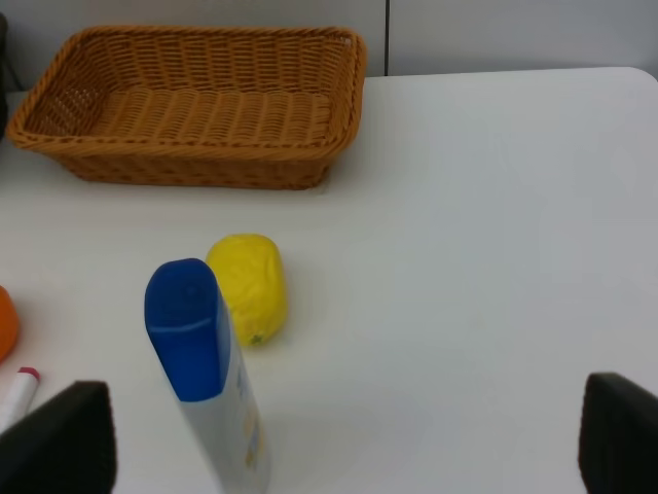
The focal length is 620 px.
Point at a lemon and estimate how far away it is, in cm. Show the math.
Position in the image: (249, 287)
Edges: (233, 234), (275, 334)
Span in the image = sqrt((275 - 233)^2 + (334 - 234)^2) = 108 px
True span: about 7.8 cm
Depth = focal length * true span / span in the image = 620 * 7.8 / 108 = 44.8 cm
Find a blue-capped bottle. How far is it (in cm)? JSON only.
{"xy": [207, 372], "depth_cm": 26.3}
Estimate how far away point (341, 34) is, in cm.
61.4
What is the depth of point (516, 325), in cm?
44.6
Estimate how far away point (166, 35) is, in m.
0.625
